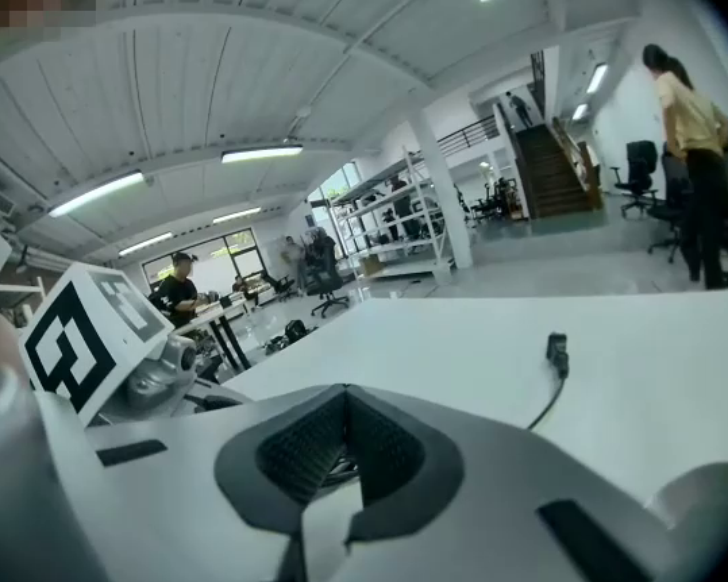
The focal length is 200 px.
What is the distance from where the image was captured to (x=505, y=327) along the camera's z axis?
23.2 centimetres

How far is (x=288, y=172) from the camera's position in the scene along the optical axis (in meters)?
3.744

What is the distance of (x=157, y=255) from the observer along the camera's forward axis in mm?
3578

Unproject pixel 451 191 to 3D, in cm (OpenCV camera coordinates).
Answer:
(128.9, -143.6, 268.3)

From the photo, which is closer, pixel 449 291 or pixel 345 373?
pixel 345 373

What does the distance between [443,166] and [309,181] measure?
10.888 ft

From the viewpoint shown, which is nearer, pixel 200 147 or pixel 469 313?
pixel 469 313

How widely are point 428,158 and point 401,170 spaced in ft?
1.657

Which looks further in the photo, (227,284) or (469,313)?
(227,284)

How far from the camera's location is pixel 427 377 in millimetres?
210

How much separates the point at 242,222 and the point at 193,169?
232.1 cm

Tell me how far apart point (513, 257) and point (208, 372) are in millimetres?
3765

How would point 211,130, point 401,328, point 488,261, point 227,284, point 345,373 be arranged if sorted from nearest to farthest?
point 345,373 < point 401,328 < point 211,130 < point 488,261 < point 227,284

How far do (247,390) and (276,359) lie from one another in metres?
0.086

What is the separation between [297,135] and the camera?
2.638 m

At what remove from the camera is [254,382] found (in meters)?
0.303

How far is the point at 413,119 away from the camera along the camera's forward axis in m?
2.482

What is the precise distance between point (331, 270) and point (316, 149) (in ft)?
7.083

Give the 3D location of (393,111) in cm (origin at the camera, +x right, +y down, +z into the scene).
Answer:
(52.0, -281.5, 257.8)

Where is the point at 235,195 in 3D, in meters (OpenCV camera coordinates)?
(-2.761, -2.098, 3.681)

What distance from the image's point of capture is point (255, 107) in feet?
5.457

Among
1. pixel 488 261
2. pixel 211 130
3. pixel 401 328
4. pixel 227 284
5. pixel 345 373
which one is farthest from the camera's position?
pixel 227 284

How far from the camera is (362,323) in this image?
0.402m
